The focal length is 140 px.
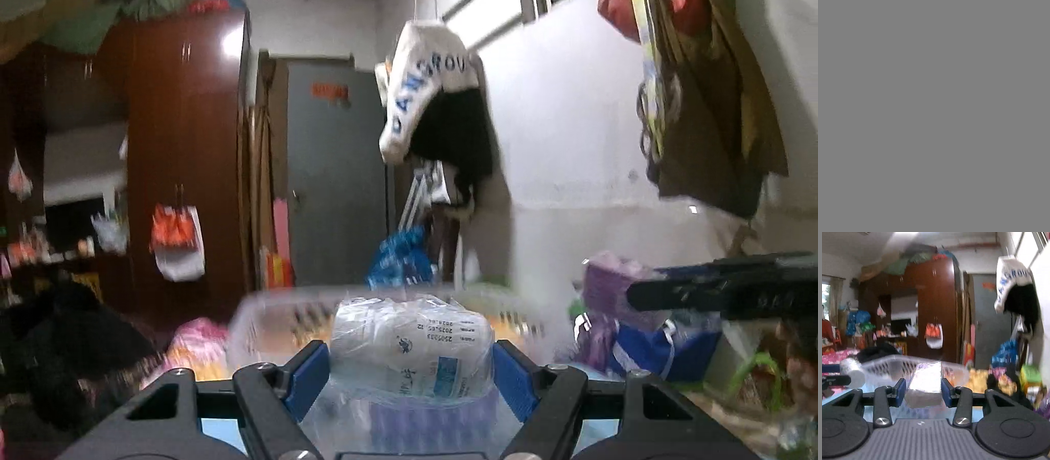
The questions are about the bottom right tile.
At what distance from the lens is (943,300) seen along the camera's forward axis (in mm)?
2436

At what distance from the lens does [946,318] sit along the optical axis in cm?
247.3

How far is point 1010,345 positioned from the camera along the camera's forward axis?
1.517 meters

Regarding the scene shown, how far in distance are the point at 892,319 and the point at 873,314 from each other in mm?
534

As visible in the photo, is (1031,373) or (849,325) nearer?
(1031,373)

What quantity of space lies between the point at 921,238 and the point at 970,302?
78.72 inches

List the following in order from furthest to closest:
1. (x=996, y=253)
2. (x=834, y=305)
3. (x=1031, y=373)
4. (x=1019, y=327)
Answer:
(x=834, y=305) > (x=996, y=253) > (x=1019, y=327) > (x=1031, y=373)

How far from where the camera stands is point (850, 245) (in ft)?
7.402

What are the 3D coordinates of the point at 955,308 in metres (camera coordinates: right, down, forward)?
(0.364, -0.675, 2.389)

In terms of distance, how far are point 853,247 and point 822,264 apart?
994 millimetres

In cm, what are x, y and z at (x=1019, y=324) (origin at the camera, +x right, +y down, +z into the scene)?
(91.2, -22.9, 126.3)

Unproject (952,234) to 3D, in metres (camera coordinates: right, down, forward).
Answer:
(0.449, -2.555, 2.328)

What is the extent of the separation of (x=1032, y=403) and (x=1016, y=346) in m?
0.896

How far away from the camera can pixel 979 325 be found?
2.550 m

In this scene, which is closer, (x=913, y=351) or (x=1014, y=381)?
(x=1014, y=381)

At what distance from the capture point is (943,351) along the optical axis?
258.2 centimetres

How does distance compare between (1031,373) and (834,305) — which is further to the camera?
(834,305)

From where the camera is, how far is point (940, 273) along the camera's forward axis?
7.741 feet

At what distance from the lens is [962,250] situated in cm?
261.4

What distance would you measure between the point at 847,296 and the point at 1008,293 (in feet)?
13.012

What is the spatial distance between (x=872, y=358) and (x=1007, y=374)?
1.370m

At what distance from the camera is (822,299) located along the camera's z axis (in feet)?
8.072

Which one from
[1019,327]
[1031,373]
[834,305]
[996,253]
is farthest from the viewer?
[834,305]
